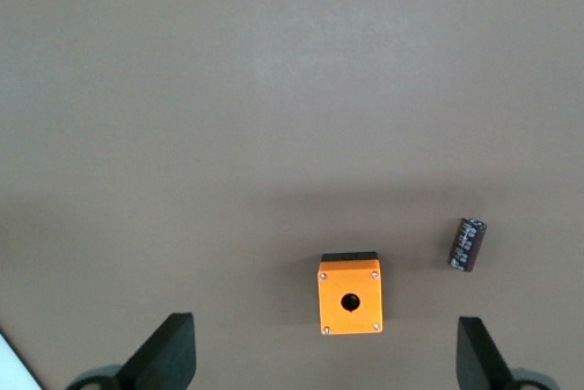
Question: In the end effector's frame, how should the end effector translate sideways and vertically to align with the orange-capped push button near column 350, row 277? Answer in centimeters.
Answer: Go 0.3 centimetres right and 10.9 centimetres down.

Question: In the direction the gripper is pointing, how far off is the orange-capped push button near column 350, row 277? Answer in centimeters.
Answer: About 33.6 centimetres, forward only.

